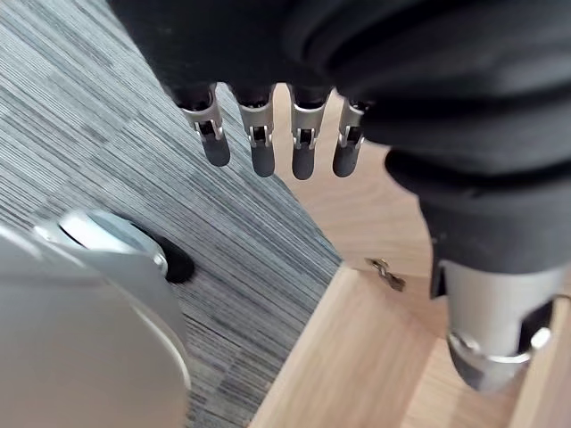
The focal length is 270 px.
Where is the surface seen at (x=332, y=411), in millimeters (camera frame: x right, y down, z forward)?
(87, 431, 615)

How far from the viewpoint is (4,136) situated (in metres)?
0.45

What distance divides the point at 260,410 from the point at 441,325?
460 mm

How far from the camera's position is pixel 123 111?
53.2 centimetres

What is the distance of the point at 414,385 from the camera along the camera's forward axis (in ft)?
2.38

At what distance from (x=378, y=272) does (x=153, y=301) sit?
493mm

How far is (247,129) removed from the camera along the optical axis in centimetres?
14.7

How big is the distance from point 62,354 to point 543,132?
0.644 feet

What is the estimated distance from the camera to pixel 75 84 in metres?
0.50

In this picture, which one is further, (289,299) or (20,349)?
(289,299)

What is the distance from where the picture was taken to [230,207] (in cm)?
61.0

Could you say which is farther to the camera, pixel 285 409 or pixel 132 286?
pixel 285 409

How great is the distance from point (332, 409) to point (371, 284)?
11.63 inches

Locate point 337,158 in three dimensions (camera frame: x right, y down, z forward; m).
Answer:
(0.024, -0.034, 0.148)

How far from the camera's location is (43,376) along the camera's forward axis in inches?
4.97

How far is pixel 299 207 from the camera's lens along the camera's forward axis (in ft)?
2.26

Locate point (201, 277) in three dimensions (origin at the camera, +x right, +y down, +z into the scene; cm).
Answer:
(-19.6, 12.0, 57.2)

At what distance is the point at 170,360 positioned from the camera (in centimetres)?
19.2

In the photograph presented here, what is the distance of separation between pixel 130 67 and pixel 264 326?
2.015 feet

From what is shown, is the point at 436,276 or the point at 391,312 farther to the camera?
the point at 391,312

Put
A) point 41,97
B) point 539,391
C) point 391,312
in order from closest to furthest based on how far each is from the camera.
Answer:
point 539,391, point 41,97, point 391,312

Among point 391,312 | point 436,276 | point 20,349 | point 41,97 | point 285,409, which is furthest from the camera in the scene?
point 391,312

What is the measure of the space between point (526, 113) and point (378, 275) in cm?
62.7
